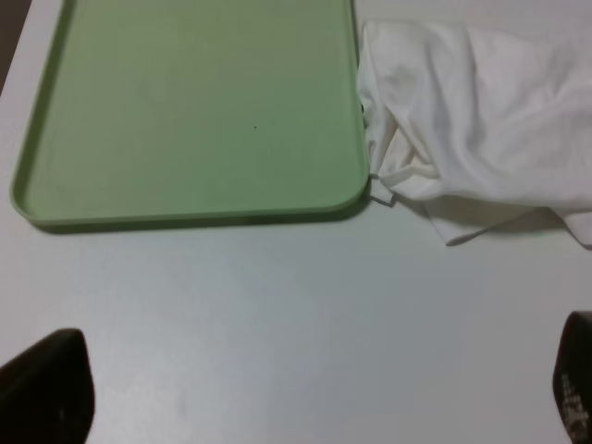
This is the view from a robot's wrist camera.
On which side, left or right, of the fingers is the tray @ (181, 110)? Left.
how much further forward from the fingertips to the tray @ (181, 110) 0.315 meters.
